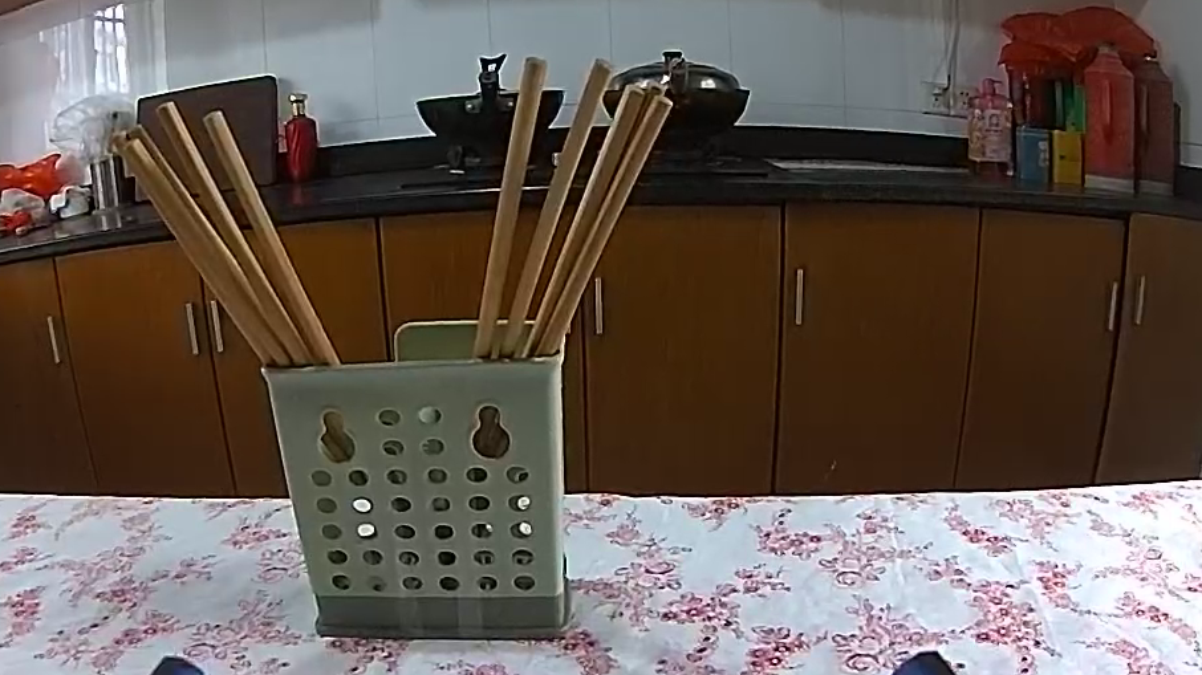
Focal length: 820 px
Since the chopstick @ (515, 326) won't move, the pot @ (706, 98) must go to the left in the image to meet it.
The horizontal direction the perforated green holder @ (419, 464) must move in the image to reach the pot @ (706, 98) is right.
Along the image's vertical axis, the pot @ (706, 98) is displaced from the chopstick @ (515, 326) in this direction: up.
